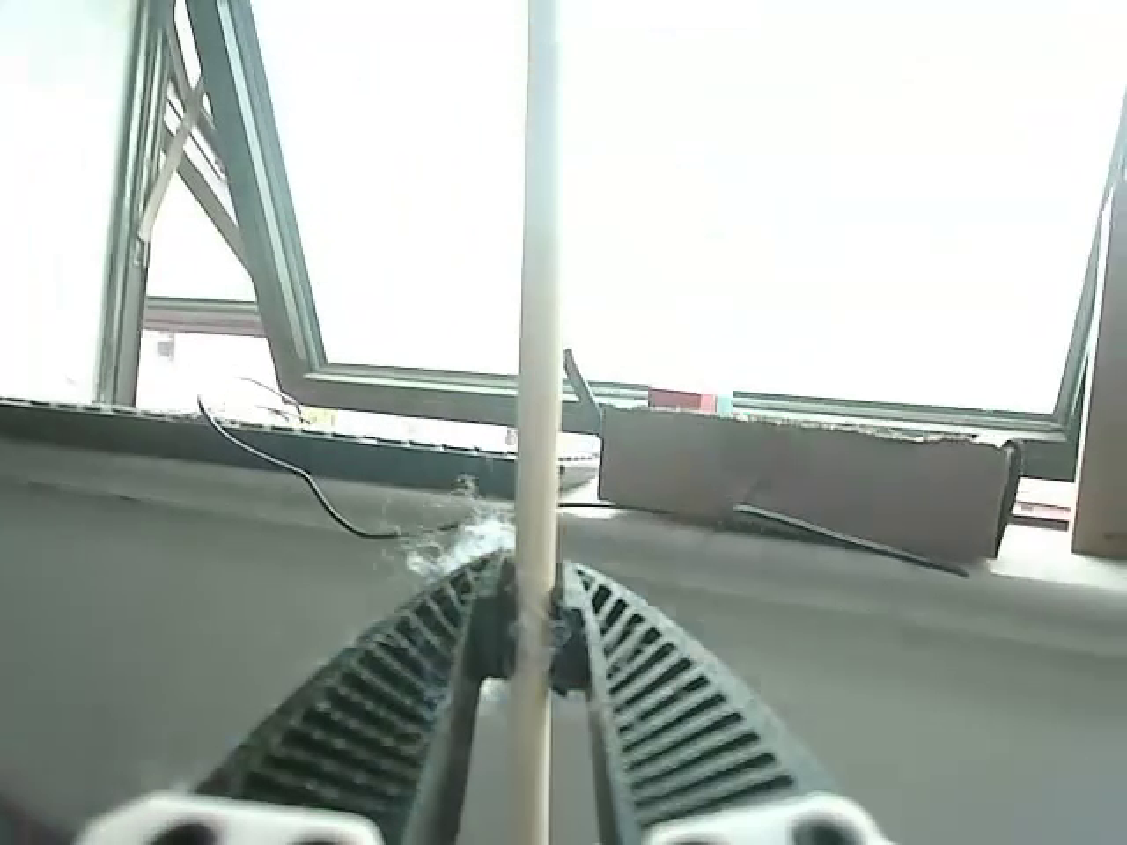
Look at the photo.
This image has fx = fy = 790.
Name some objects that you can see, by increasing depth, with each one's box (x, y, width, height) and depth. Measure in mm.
cardboard piece: [599, 408, 421, 154], 335 mm
metal framed window: [188, 0, 939, 479], 674 mm

